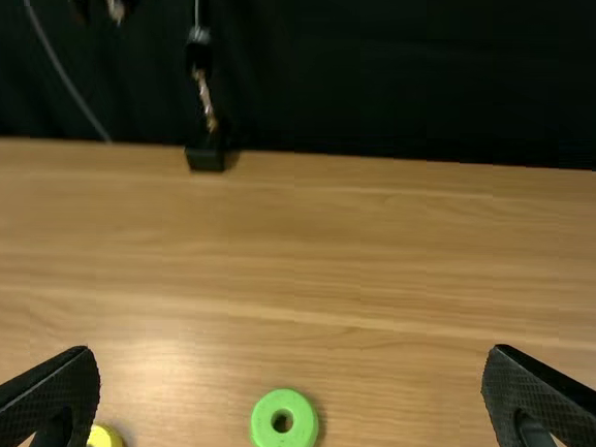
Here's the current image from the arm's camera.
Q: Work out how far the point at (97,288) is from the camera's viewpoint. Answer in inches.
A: Roughly 16.2 inches.
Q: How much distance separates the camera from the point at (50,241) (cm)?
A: I'd estimate 45.7 centimetres.
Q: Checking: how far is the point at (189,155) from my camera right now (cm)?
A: That's 50.5 centimetres.
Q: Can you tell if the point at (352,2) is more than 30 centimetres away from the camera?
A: yep
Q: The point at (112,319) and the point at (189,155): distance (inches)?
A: It comes to 8.7 inches.
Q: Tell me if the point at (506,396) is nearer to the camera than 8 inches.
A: yep
